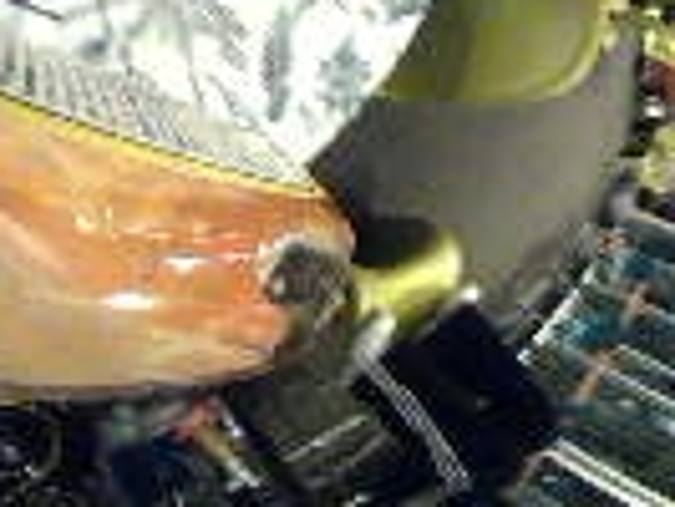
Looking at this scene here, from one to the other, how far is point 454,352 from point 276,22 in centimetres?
136.2

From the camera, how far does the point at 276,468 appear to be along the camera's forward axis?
1045 millimetres

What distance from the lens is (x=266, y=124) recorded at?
0.313 meters

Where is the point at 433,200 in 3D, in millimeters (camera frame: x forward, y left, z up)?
(1997, -513, 266)

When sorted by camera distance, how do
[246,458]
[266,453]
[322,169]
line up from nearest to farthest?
1. [266,453]
2. [246,458]
3. [322,169]

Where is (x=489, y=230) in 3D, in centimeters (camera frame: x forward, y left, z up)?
(260.7, -105.9, 11.9)

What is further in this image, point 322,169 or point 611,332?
point 611,332

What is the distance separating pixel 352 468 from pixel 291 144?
8.084 feet

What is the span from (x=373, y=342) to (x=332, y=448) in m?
1.326

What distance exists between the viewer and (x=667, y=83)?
133.77 inches

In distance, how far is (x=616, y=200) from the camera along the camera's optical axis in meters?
4.358

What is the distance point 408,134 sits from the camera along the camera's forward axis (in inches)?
64.71

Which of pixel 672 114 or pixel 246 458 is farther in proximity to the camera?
pixel 672 114

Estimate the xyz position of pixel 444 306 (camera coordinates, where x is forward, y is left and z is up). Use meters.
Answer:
(1.512, -0.411, -0.219)

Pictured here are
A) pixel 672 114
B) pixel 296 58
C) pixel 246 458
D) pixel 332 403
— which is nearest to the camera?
pixel 296 58

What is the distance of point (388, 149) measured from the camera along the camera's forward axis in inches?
63.64

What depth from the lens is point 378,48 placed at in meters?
0.341

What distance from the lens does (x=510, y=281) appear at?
332.3 centimetres

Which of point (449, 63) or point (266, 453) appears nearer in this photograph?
point (449, 63)

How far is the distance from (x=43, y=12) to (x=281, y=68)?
191mm

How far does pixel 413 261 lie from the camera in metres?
1.389

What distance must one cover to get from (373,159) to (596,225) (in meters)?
4.360

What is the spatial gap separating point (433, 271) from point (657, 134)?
191.40 inches
